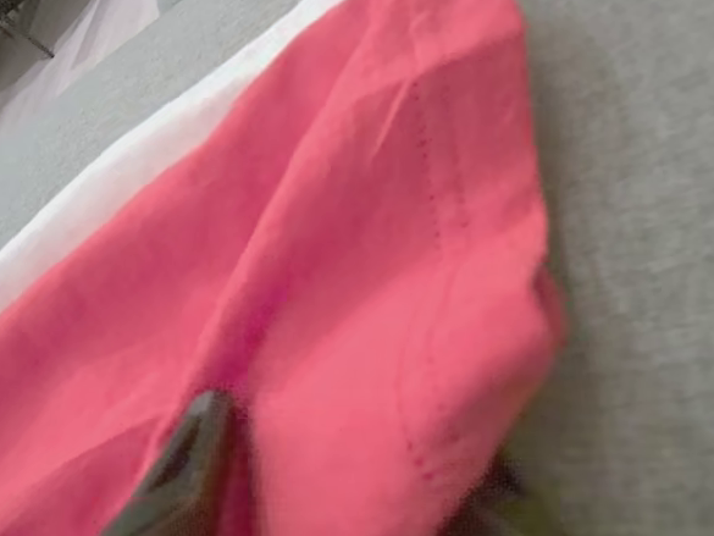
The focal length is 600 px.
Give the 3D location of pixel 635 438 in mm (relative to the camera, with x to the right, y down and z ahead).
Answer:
(38, 23, 80)

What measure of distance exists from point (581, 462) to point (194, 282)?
8.4 centimetres

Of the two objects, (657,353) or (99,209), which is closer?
(657,353)

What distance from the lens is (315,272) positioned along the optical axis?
10.3cm

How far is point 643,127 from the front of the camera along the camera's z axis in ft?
0.344

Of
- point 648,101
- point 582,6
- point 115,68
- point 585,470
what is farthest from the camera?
point 115,68

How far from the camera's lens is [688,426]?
0.255 feet

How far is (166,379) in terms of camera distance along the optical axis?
11.9cm

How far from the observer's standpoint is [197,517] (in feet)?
0.257

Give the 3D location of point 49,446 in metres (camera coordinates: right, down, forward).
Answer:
(-0.068, 0.039, 0.126)

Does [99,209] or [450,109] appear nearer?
[450,109]

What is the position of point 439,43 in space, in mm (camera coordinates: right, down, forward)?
(13, -36, 104)

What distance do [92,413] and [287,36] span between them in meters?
0.094

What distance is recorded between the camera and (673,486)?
7.5 centimetres

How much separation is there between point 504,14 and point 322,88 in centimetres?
3.7

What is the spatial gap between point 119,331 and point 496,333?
0.091 m

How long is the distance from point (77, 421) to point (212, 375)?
44mm

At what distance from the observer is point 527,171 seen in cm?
9.9

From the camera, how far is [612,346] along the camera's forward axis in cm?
8.9

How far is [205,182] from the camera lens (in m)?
0.131

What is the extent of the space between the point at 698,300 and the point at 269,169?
0.081m

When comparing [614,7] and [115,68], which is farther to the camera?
[115,68]

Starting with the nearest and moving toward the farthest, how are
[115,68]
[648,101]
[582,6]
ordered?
[648,101], [582,6], [115,68]
